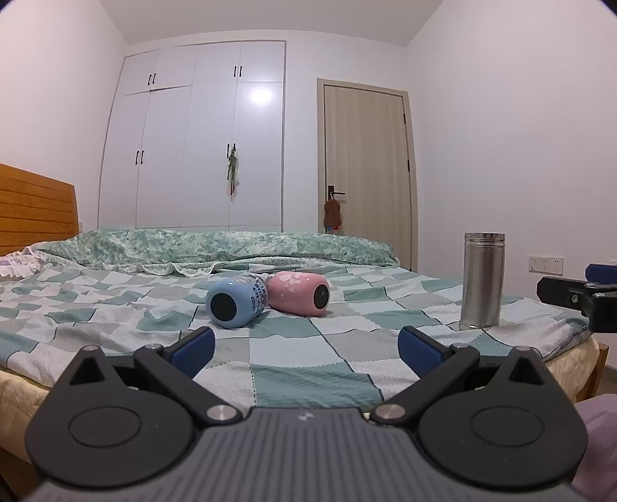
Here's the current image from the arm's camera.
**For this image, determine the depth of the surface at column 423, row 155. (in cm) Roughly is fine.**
Roughly 237 centimeters.

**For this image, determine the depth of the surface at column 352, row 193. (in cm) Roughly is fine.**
Roughly 242 centimeters.

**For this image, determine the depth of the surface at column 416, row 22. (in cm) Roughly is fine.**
Roughly 196 centimeters.

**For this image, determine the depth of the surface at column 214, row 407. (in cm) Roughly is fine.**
Roughly 6 centimeters.

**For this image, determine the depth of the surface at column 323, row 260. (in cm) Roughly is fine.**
Roughly 115 centimeters.

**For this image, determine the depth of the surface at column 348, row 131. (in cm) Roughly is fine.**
Roughly 238 centimeters.

